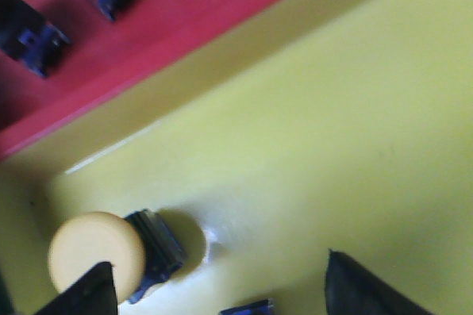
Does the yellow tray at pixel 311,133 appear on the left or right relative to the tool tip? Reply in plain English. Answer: Measured against the claw, the yellow tray at pixel 311,133 lies right.
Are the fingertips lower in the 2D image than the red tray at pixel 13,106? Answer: Yep.
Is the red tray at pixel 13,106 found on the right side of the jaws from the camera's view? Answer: nope
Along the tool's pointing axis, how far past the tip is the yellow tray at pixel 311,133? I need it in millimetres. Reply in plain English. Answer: The approach depth from the fingertips to the yellow tray at pixel 311,133 is about 122 mm.
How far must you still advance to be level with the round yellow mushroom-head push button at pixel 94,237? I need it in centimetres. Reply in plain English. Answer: Along where the gripper points, the separation between its tips and the round yellow mushroom-head push button at pixel 94,237 is 4.4 cm.
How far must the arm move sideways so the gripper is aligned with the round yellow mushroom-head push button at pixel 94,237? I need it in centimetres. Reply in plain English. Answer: The lateral move that lines the hand up with the round yellow mushroom-head push button at pixel 94,237 is 5.2 cm to the left.
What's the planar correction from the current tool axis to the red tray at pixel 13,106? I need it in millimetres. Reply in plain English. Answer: To line the gripper up with the red tray at pixel 13,106 in its own frame, it should move 133 mm to the left and 27 mm up.
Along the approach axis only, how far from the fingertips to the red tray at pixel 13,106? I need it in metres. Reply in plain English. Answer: The approach depth from the fingertips to the red tray at pixel 13,106 is about 0.157 m.
